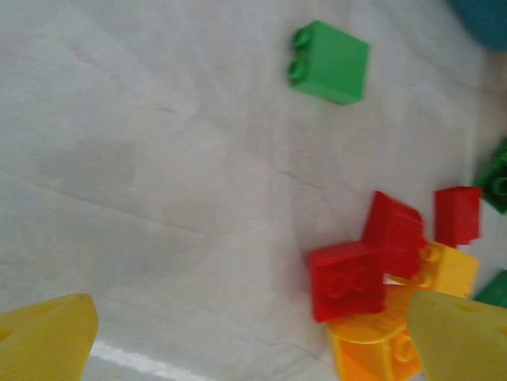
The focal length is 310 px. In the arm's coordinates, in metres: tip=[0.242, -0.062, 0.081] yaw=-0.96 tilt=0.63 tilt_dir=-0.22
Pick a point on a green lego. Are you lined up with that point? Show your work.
Green lego: pixel (328, 67)
Going straight down, the gripper lands at: (187, 260)
Error right in the picture ≈ 0.068 m
Error up in the picture ≈ 0.095 m
Picture right, in the arm's axes = (cos(yaw), sin(yaw)) = (cos(-0.96), sin(-0.96)) = (0.574, -0.819)
Picture up, in the arm's axes = (-sin(yaw), cos(yaw)) = (0.819, 0.574)
Move = error right · picture right + error up · picture up = 0.068 · (0.574, -0.819) + 0.095 · (0.819, 0.574) = (0.117, -0.001) m
Goal = tip + move = (0.242, -0.062) + (0.117, -0.001) = (0.359, -0.063) m
Length of the move = √(0.117² + (-0.001)²) = 0.117 m
Lined up (within 0.02 m)? 0.117 ≥ 0.02, so no
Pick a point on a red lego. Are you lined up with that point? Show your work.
Red lego: pixel (345, 270)
Going straight down, the gripper lands at: (187, 260)
Error right in the picture ≈ 0.079 m
Error up in the picture ≈ -0.010 m
Picture right, in the arm's axes = (cos(yaw), sin(yaw)) = (cos(-0.96), sin(-0.96)) = (0.574, -0.819)
Picture up, in the arm's axes = (-sin(yaw), cos(yaw)) = (0.819, 0.574)
Move = error right · picture right + error up · picture up = 0.079 · (0.574, -0.819) + (-0.010) · (0.819, 0.574) = (0.037, -0.070) m
Goal = tip + move = (0.242, -0.062) + (0.037, -0.070) = (0.279, -0.132) m
Length of the move = √(0.037² + (-0.070)²) = 0.079 m
Lined up (within 0.02 m)? 0.079 ≥ 0.02, so no
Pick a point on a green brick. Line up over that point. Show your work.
Green brick: pixel (492, 178)
Going straight down, the gripper lands at: (187, 260)
Error right in the picture ≈ 0.229 m
Error up in the picture ≈ 0.038 m
Picture right, in the arm's axes = (cos(yaw), sin(yaw)) = (cos(-0.96), sin(-0.96)) = (0.574, -0.819)
Picture up, in the arm's axes = (-sin(yaw), cos(yaw)) = (0.819, 0.574)
Move = error right · picture right + error up · picture up = 0.229 · (0.574, -0.819) + 0.038 · (0.819, 0.574) = (0.163, -0.166) m
Goal = tip + move = (0.242, -0.062) + (0.163, -0.166) = (0.405, -0.228) m
Length of the move = √(0.163² + (-0.166)²) = 0.233 m
Lined up already (within 0.02 m)? 0.233 ≥ 0.02, so no
